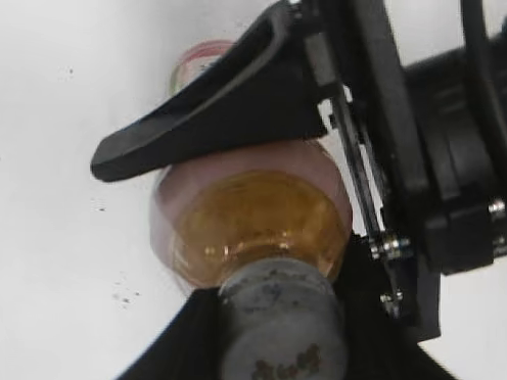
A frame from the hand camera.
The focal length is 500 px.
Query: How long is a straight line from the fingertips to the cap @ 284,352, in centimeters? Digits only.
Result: 1.9
